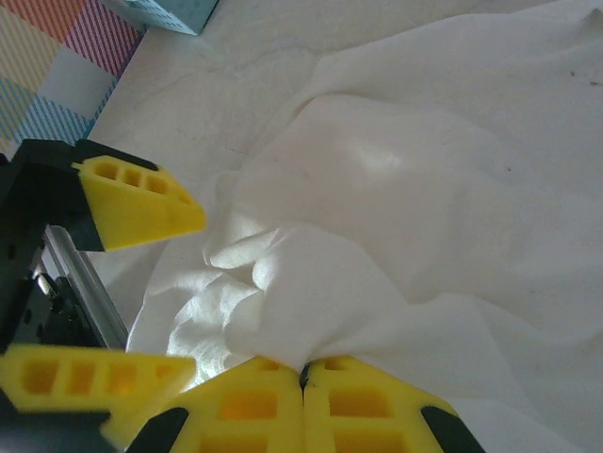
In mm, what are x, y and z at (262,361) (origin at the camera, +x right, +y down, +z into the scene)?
(-8, 29, 81)

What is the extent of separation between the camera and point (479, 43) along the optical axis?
25.7 centimetres

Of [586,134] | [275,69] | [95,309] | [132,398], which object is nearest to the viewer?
[132,398]

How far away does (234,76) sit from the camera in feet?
1.366

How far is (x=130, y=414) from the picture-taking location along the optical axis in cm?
12.1

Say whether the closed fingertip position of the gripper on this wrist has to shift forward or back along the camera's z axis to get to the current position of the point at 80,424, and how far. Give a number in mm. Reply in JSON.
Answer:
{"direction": "forward", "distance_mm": 19}

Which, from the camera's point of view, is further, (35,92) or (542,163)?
(35,92)

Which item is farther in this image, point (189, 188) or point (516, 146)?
point (189, 188)

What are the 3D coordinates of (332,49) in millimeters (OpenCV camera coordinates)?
(32, -165, 341)

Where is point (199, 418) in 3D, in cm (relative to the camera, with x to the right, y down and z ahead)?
(-1.6, 3.2, 6.1)

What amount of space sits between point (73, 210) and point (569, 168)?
0.270 metres

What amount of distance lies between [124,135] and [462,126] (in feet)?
1.520

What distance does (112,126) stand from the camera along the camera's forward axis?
0.560 m

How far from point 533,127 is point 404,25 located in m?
0.141

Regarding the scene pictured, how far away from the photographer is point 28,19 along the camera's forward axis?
0.530 metres

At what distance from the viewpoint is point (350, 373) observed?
2.96 inches

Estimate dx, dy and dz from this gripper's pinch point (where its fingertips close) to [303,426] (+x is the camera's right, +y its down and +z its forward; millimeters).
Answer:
(0, -3, -33)

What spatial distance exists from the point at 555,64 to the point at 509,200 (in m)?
0.094

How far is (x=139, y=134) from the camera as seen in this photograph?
0.505 metres

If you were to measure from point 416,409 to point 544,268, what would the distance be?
17.5cm

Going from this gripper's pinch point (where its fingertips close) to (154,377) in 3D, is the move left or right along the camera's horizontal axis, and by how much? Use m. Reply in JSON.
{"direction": "left", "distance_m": 0.052}

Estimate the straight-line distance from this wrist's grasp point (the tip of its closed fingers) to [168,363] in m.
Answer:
0.068

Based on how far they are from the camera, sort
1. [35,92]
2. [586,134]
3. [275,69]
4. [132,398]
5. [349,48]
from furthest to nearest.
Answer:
[35,92] → [275,69] → [349,48] → [586,134] → [132,398]

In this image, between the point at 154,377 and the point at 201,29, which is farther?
the point at 201,29

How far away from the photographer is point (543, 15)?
0.241 metres

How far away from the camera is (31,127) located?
591 mm

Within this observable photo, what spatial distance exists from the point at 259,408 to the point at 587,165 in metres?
0.226
